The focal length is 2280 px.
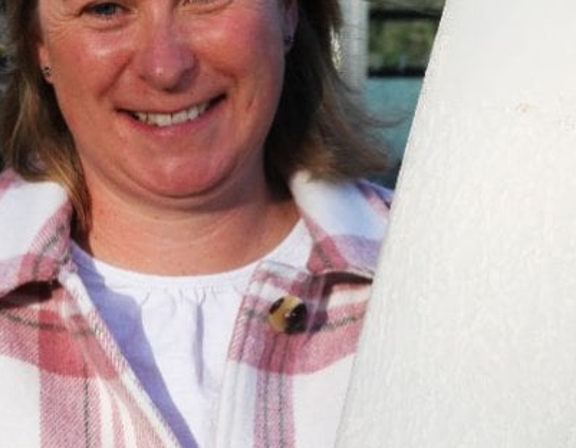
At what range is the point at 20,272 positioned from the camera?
265 cm

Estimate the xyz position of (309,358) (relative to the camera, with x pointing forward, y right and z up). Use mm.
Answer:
(2745, 26, -161)

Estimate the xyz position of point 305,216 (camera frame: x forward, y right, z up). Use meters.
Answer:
(2.83, 0.02, 0.01)

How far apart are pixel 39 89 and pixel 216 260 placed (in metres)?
0.33

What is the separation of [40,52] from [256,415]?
1.78 ft

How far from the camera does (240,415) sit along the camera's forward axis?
2.61 metres

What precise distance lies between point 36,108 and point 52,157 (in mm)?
80

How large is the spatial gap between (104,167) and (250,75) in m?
0.21

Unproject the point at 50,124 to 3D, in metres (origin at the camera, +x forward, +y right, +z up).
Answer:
(2.86, -0.30, 0.12)

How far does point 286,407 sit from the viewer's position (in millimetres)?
2686

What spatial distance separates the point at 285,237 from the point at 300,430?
281 millimetres

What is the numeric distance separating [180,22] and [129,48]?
64 millimetres

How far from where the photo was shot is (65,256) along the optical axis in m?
2.68

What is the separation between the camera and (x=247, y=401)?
263 cm

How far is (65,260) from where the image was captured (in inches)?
105

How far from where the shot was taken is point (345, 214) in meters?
2.84

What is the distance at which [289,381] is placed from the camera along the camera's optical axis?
2704 mm

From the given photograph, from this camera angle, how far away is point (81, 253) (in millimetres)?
2751
